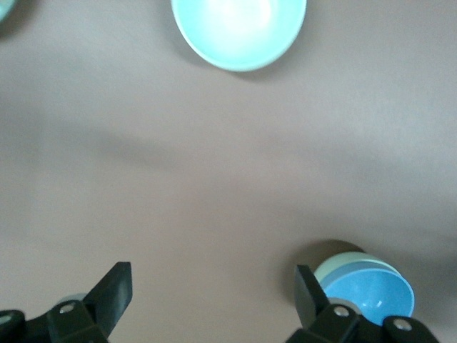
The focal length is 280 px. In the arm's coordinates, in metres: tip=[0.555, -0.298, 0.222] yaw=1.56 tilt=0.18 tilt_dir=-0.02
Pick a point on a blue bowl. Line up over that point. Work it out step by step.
Blue bowl: at (370, 298)
Spot straight below the gripper: (223, 175)
Error right in the image ≈ 0.217 m
Error up in the image ≈ -0.188 m
Image right, in the arm's axes = (cos(yaw), sin(yaw)) = (cos(1.56), sin(1.56)) = (0.011, 1.000)
Image up, in the arm's axes = (-sin(yaw), cos(yaw)) = (-1.000, 0.011)
Move = error right × image right + error up × image up = 0.217 × (0.011, 1.000) + (-0.188) × (-1.000, 0.011) = (0.190, 0.215) m
Target = tip + move = (0.555, -0.298) + (0.190, 0.215) = (0.745, -0.083) m
Distance to move = √(0.190² + 0.215²) = 0.287 m
Already lined up (within 0.02 m)? 0.287 ≥ 0.02, so no
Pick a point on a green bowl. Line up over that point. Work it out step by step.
Green bowl: at (339, 264)
Spot straight below the gripper: (223, 175)
Error right in the image ≈ 0.154 m
Error up in the image ≈ -0.112 m
Image right, in the arm's axes = (cos(yaw), sin(yaw)) = (cos(1.56), sin(1.56)) = (0.011, 1.000)
Image up, in the arm's axes = (-sin(yaw), cos(yaw)) = (-1.000, 0.011)
Move = error right × image right + error up × image up = 0.154 × (0.011, 1.000) + (-0.112) × (-1.000, 0.011) = (0.114, 0.153) m
Target = tip + move = (0.555, -0.298) + (0.114, 0.153) = (0.669, -0.145) m
Distance to move = √(0.114² + 0.153²) = 0.191 m
Already lined up (within 0.02 m)? 0.191 ≥ 0.02, so no
